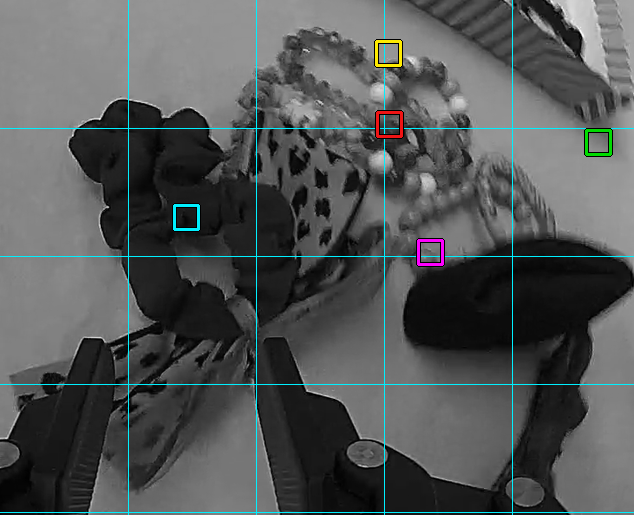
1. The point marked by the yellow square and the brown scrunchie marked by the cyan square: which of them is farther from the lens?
the point marked by the yellow square
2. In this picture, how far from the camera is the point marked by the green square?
0.312m
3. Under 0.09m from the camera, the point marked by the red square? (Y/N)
N
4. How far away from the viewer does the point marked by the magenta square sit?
0.215m
